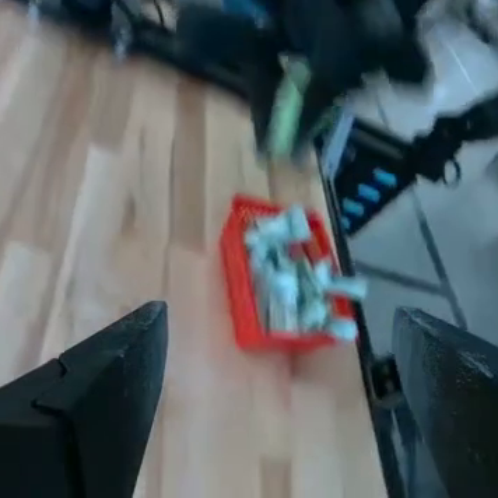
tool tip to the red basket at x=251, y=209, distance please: About 36.1 cm straight-line.
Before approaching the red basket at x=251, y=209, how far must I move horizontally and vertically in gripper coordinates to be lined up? Go 0.7 cm to the left and 6.4 cm down.
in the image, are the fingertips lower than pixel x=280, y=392 No.
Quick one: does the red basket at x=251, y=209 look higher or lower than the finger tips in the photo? The red basket at x=251, y=209 is higher in the photo.
